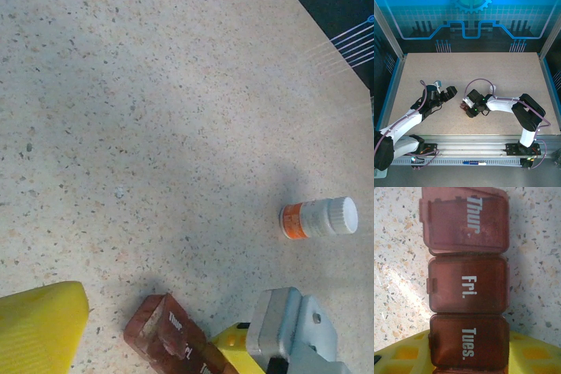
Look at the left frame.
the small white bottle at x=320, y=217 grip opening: 1.6 in
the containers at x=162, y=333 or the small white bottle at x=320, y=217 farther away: the small white bottle
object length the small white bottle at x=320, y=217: 3.5 in
